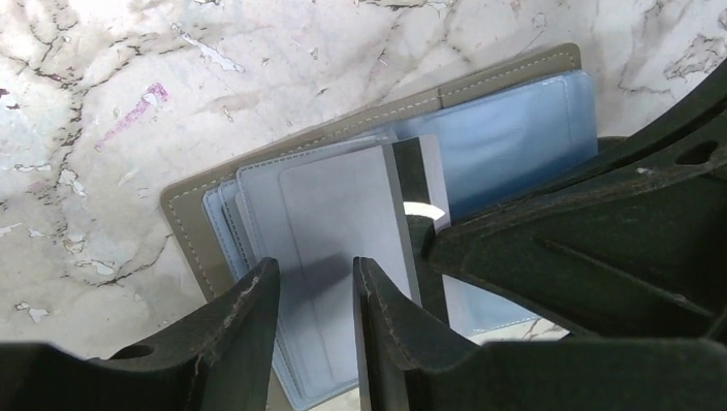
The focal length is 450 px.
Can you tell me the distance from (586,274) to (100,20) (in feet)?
0.519

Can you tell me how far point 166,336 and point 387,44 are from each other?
120mm

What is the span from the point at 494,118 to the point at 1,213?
15.8 cm

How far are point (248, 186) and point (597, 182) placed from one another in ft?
0.344

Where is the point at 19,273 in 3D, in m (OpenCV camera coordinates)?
(-0.102, 0.020, 0.125)

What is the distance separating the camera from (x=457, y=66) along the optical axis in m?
0.172

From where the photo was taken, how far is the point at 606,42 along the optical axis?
203mm

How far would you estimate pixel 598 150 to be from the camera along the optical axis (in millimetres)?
186

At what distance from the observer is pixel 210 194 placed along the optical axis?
0.467 ft

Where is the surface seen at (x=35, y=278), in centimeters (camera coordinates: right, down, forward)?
(-9.8, 2.2, 12.8)

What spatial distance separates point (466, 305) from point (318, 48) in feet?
0.362

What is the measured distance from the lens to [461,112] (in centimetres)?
16.1

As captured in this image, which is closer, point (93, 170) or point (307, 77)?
point (93, 170)

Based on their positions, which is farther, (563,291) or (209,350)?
(563,291)

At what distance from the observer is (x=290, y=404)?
6.90 inches

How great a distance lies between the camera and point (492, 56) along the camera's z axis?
0.178 m

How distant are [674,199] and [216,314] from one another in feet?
0.398

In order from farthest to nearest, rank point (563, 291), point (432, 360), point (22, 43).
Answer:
point (563, 291), point (22, 43), point (432, 360)

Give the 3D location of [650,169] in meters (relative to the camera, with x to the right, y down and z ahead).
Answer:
(0.076, -0.009, 0.122)

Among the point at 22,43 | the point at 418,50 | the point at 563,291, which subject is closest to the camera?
the point at 22,43

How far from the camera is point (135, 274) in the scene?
14.0cm

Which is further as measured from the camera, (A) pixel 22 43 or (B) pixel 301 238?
(B) pixel 301 238

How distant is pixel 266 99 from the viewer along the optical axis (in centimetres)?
14.4
